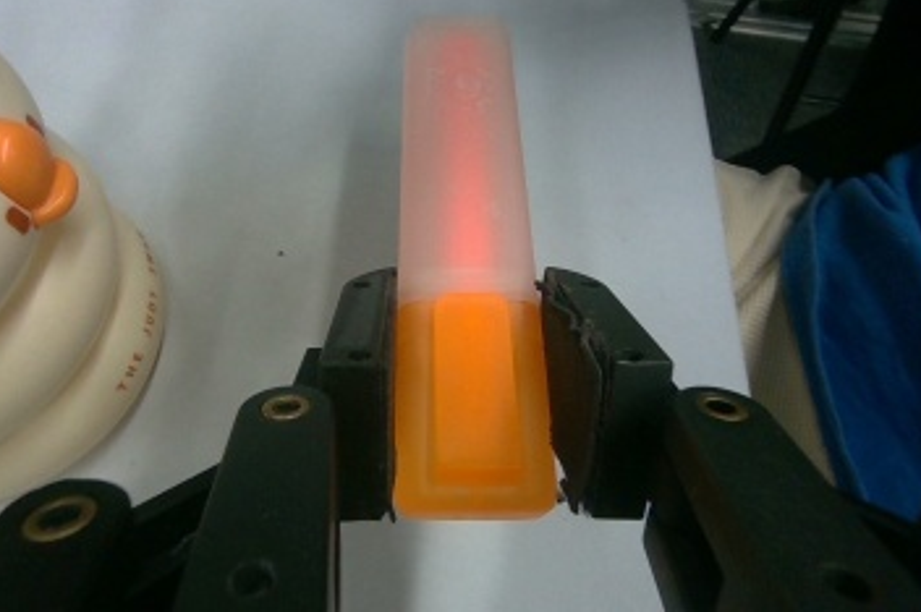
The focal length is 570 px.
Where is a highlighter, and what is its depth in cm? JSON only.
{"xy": [472, 422], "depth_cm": 7.7}
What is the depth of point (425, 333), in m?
0.083
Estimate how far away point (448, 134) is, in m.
0.101
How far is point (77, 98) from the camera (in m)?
0.230
